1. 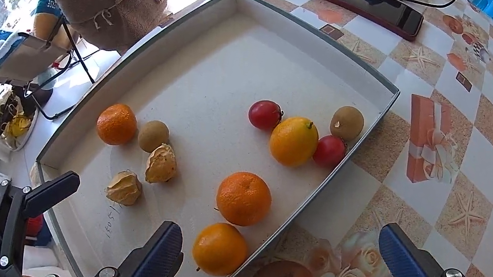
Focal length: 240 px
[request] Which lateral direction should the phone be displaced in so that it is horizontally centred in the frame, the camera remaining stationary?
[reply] left
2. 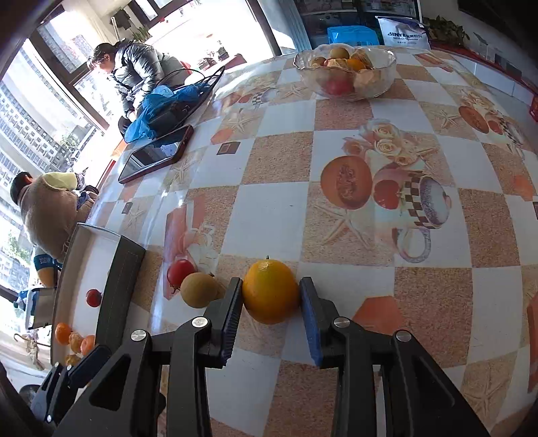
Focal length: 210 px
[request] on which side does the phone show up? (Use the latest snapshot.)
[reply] left
